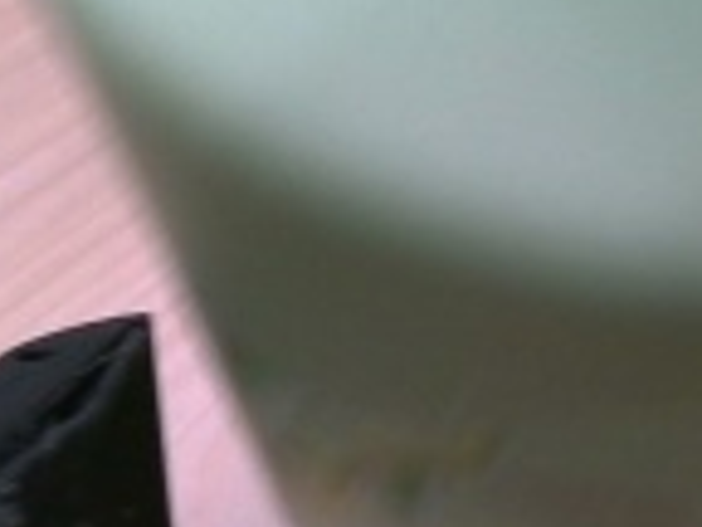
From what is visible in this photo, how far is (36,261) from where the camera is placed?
0.910 ft

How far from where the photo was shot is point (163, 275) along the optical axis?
0.27 m

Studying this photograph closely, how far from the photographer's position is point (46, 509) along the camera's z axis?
0.08 meters

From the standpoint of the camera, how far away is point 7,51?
32.5 cm

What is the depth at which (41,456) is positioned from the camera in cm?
7.6

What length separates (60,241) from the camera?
281mm

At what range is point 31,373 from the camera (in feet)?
0.27

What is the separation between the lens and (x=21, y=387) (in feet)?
0.27

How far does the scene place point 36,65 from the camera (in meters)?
0.32
